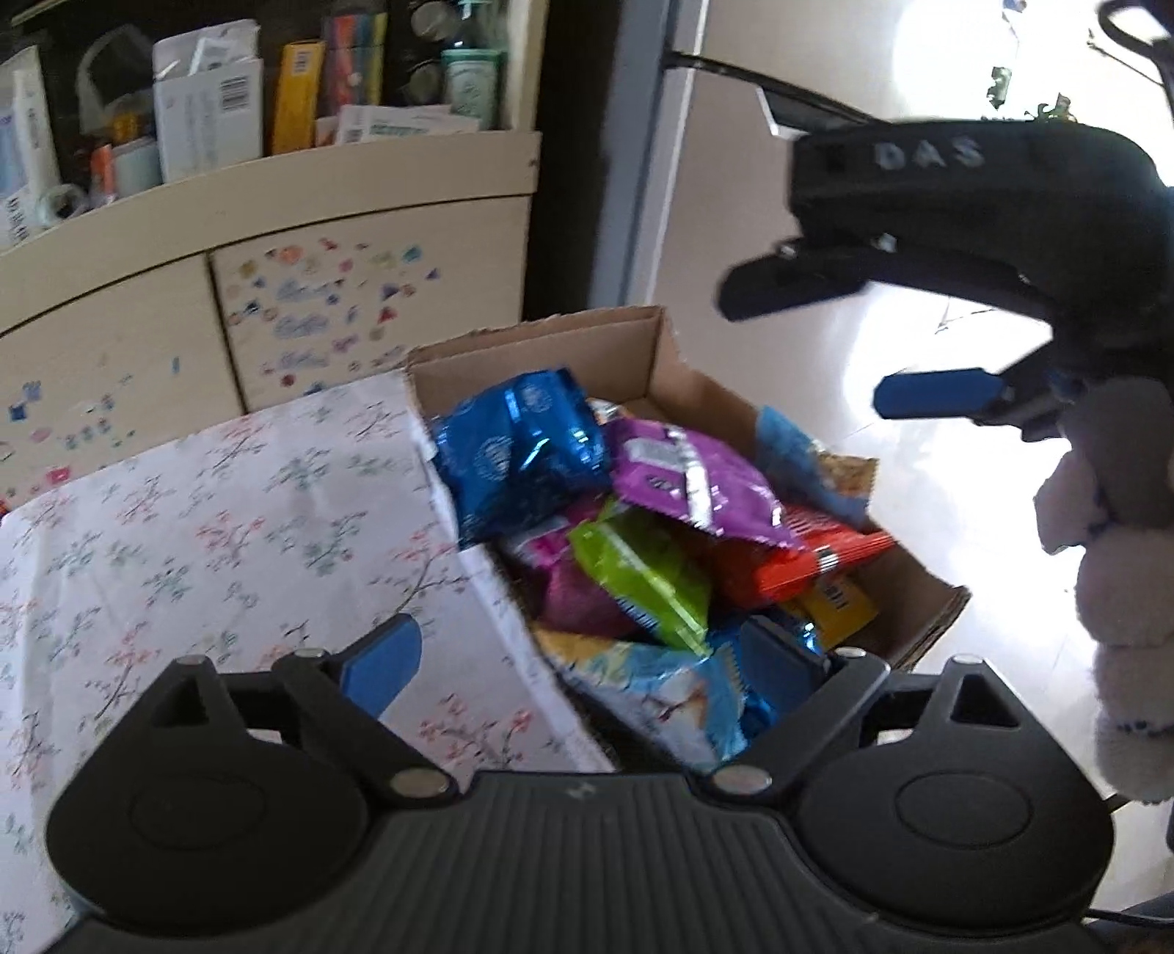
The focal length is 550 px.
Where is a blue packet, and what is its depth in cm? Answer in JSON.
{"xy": [519, 448], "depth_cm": 23.4}
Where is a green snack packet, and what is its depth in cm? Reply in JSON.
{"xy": [621, 548], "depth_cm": 20.7}
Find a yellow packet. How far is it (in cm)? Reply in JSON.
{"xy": [837, 604], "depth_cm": 26.9}
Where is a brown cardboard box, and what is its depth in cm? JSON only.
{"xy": [621, 352], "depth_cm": 38.5}
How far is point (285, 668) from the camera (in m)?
0.086
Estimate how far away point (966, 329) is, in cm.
151.6
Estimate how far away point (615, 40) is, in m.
0.359
